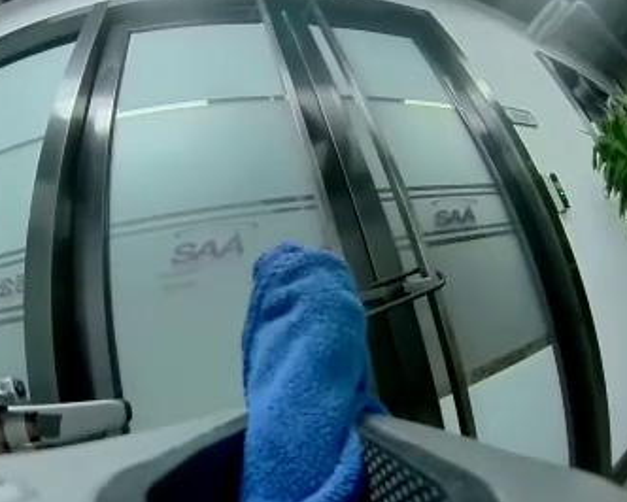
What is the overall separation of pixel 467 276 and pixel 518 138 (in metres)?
0.743

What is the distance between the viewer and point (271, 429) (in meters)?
0.078

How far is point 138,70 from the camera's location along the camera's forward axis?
0.893 m

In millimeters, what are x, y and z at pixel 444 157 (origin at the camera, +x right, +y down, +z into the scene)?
(510, -369, 1040)

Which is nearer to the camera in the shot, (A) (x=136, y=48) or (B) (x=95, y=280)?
(B) (x=95, y=280)

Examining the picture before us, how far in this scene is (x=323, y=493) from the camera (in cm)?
6.9

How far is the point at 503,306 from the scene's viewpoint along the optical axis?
0.869m

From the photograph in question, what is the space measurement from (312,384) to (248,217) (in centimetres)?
72.4

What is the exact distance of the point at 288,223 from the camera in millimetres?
793

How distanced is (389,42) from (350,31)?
0.693ft

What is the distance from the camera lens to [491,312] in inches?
33.49

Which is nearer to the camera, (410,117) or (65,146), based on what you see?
(65,146)

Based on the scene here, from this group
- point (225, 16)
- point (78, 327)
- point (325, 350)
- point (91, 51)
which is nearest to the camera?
point (325, 350)

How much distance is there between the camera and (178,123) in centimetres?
83.9

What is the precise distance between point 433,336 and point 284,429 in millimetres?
799

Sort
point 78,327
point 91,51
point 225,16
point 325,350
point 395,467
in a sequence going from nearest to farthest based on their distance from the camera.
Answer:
1. point 395,467
2. point 325,350
3. point 78,327
4. point 91,51
5. point 225,16

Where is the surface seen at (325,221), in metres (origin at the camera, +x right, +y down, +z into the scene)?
(0.035, -0.083, 0.798)

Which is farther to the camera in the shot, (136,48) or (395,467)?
(136,48)

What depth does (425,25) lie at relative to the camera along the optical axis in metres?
1.351

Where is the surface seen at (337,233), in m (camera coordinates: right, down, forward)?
(0.067, -0.051, 0.802)

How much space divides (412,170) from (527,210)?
0.548m

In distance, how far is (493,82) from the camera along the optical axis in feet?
4.158

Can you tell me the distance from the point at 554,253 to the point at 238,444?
1301 mm
